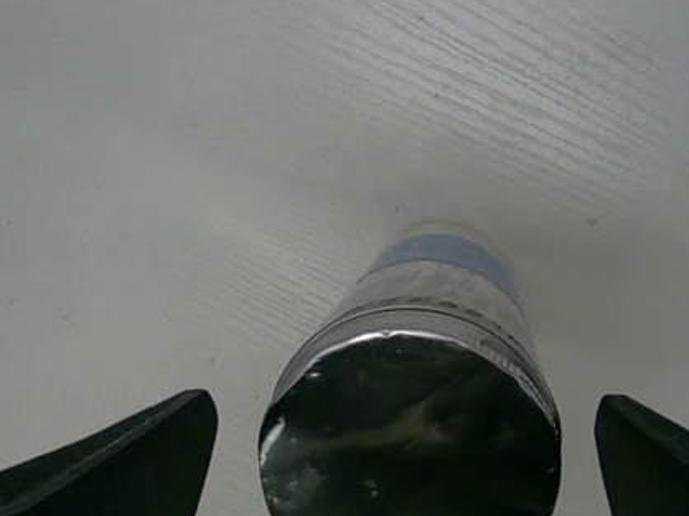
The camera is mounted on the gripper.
- What is the current distance between the fingertips and the silver-capped jar, in metres? Roughly is fine.
= 0.04
